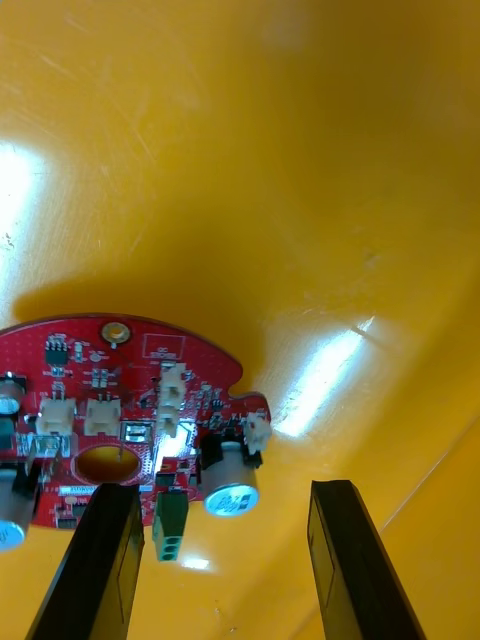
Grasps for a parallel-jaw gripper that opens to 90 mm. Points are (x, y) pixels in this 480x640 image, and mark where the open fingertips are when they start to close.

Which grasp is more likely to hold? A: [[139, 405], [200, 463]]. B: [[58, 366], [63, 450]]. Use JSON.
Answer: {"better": "B", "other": "misses"}

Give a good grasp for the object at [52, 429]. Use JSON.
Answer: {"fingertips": [[75, 442], [76, 377]]}

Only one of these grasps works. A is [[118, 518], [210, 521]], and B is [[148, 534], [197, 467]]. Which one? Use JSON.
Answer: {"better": "A", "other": "blocked"}

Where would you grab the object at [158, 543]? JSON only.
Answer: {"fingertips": [[118, 516], [212, 516]]}

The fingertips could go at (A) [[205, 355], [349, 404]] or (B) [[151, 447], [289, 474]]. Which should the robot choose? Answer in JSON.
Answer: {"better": "B", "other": "misses"}

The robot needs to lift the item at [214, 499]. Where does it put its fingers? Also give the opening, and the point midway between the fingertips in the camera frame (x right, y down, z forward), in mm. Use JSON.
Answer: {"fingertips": [[164, 447], [286, 460]], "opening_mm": 38, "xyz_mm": [0, 42, 115]}

